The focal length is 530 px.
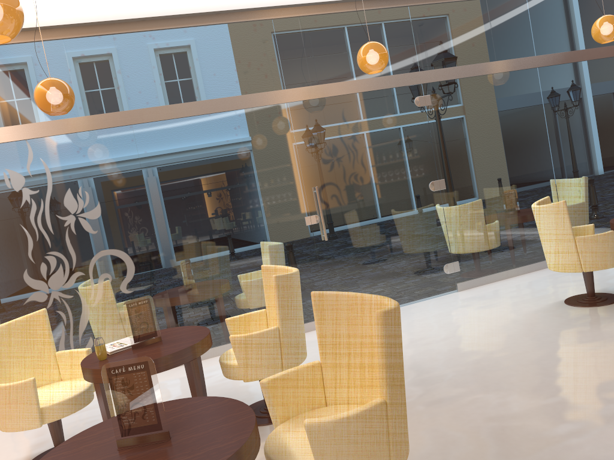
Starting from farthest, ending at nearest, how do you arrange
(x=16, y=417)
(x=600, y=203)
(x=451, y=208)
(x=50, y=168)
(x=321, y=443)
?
1. (x=600, y=203)
2. (x=451, y=208)
3. (x=50, y=168)
4. (x=16, y=417)
5. (x=321, y=443)

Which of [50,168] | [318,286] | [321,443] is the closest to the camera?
[321,443]

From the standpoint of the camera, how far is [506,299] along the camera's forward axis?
5643 millimetres

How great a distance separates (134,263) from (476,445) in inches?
146

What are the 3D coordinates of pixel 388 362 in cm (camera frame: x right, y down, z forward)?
(31, 51, 204)

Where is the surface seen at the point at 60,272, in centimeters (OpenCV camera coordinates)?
(-238, 41, 514)

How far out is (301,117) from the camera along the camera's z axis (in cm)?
580

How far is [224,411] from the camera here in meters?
2.22

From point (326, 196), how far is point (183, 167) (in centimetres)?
157

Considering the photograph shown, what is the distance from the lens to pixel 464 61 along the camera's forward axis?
20.8ft

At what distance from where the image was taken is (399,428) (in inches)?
83.2

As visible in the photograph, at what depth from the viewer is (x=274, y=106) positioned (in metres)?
5.71

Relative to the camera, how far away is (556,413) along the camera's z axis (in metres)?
3.04

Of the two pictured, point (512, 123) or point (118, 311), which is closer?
point (118, 311)

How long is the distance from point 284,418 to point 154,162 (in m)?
3.55

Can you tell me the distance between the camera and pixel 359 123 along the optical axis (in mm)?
5988

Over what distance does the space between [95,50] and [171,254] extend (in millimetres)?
2141

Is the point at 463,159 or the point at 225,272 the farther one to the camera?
the point at 463,159

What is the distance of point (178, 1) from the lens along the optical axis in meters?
5.33

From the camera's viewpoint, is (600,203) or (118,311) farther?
(600,203)

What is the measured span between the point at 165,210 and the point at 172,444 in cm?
368

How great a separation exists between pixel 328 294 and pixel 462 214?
417 centimetres

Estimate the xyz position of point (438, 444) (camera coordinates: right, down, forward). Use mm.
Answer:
(732, 1192, 2957)
